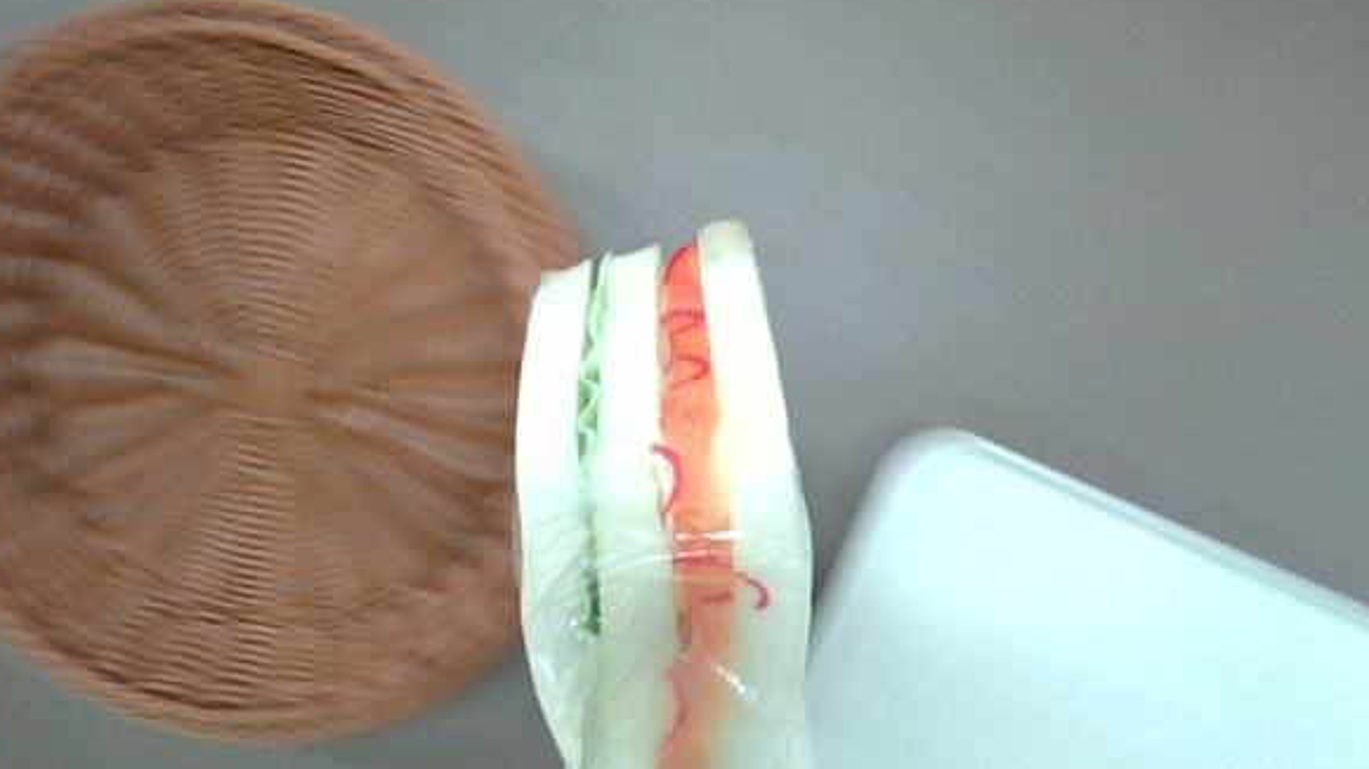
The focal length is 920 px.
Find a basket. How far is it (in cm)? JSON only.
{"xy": [234, 378], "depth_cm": 39.8}
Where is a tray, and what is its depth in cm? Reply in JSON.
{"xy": [1153, 753], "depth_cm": 43.0}
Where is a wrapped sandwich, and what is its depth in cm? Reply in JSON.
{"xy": [659, 564], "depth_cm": 13.6}
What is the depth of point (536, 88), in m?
0.391
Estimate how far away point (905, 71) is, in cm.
39.0
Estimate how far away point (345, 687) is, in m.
0.388
